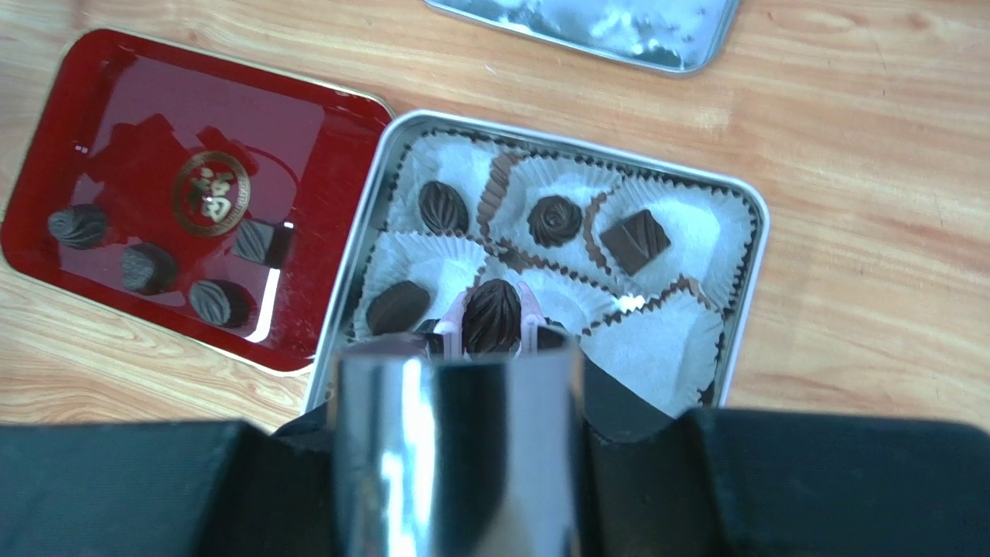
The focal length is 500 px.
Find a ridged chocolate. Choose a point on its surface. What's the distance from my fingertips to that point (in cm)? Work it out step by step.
Where the fingertips would meet: at (486, 334), depth ~ 14.9 cm
Ridged chocolate: at (77, 223), depth ~ 30.8 cm
Forward = object depth - fingertip depth = 30.8 - 14.9 = 15.9 cm
Right of the fingertips ~ -25.5 cm
Down from the fingertips ~ -5.1 cm
Total distance = sqrt(forward**2 + right**2 + down**2) = sqrt(15.9**2 + (-25.5)**2 + (-5.1)**2) = 30.5 cm
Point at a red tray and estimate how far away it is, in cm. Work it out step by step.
Pixel: (156, 107)
Edge pixels: (147, 320), (232, 61)
Apparent span = sqrt((232 - 147)**2 + (320 - 61)**2) = 273 px
True span ~ 17.0 cm
Depth = focal length * true span / apparent span = 500 * 17.0 / 273 = 31.1 cm
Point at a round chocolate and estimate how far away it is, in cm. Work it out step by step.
Pixel: (554, 217)
Edge pixels: (540, 244), (569, 199)
Apparent span = sqrt((569 - 540)**2 + (244 - 199)**2) = 54 px
True span ~ 2.8 cm
Depth = focal length * true span / apparent span = 500 * 2.8 / 54 = 25.9 cm
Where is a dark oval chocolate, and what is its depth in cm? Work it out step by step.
Pixel: (442, 203)
Edge pixels: (443, 183), (443, 233)
Apparent span = 233 - 183 = 50 px
True span ~ 2.7 cm
Depth = focal length * true span / apparent span = 500 * 2.7 / 50 = 27.0 cm
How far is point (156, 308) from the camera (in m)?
0.306
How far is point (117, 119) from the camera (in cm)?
32.8
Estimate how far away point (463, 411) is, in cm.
6.2
